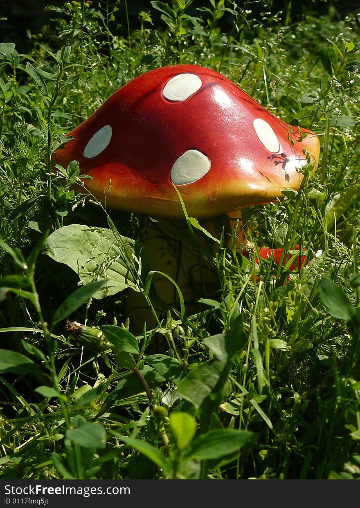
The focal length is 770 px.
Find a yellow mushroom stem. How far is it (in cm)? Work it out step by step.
Position in the image: (180, 265)
Edges: (129, 324), (235, 211)
Size in the image = sqrt((235 - 129)^2 + (324 - 211)^2) = 155 px
Actual size ≈ 18.5 cm
Distance from the camera = focal length * actual size / size in the image = 770 * 18.5 / 155 = 91.9 cm
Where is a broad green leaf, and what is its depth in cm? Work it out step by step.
Position in the image: (98, 256)
Edges: (48, 237), (146, 273)
Size in the image = sqrt((146 - 48)^2 + (273 - 237)^2) = 104 px
Actual size ≈ 11.1 cm
Distance from the camera = focal length * actual size / size in the image = 770 * 11.1 / 104 = 82.2 cm
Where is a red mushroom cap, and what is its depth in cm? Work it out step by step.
Position in the image: (186, 146)
Edges: (56, 150), (318, 152)
Size in the image = sqrt((318 - 56)^2 + (152 - 150)^2) = 262 px
Actual size ≈ 28.6 cm
Distance from the camera = focal length * actual size / size in the image = 770 * 28.6 / 262 = 84.1 cm
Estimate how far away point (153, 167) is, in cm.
82.0
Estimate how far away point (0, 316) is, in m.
0.896
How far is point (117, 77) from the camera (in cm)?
118.9
